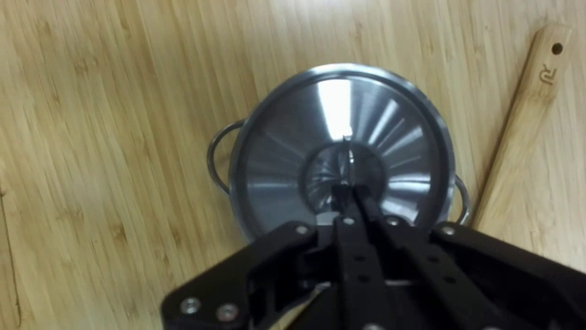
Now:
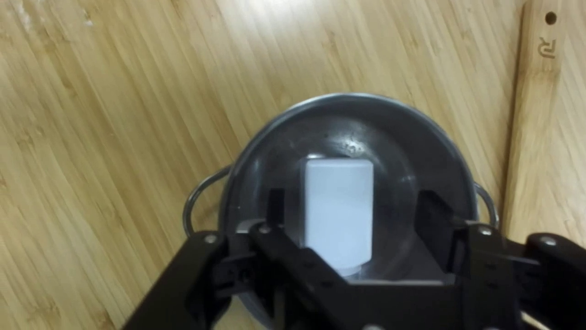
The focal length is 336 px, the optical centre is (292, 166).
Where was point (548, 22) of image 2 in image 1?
[554, 52]
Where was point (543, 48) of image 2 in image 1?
[543, 74]
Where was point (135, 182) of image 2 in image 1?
[166, 120]
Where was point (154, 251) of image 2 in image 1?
[170, 181]
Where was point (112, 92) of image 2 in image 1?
[161, 39]
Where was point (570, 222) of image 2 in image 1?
[535, 233]
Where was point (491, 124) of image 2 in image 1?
[483, 133]
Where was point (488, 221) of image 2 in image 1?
[462, 217]
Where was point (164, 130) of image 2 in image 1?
[198, 81]
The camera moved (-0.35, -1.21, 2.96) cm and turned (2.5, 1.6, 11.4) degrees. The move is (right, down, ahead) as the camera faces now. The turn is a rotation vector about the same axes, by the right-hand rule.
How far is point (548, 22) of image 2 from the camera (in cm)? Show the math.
Same point in image 1: (554, 52)
Lens distortion: small
With the camera's turn undone = (554, 52) rotated by (-2.5, -1.6, -11.4) degrees = (510, 24)
Disparity in x = 510 − 548 = -38 px
Pixels from centre = 510 − 292 = 218 px
Depth = (focal length × move right − pixels from centre × move ahead) ÷ disparity = (336 × (-0.35) − 218 × 2.96) ÷ (-38) = (-117.6 − 645.28) ÷ (-38) = -762.88 ÷ (-38) = 20.1 cm
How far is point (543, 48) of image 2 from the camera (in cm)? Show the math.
Same point in image 1: (543, 74)
Lens distortion: small
With the camera's turn undone = (543, 74) rotated by (-2.5, -1.6, -11.4) degrees = (505, 46)
Disparity in x = 505 − 543 = -38 px
Pixels from centre = 505 − 292 = 213 px
Depth = (focal length × move right − pixels from centre × move ahead) ÷ disparity = (336 × (-0.35) − 213 × 2.96) ÷ (-38) = (-117.6 − 630.48) ÷ (-38) = -748.08 ÷ (-38) = 19.7 cm
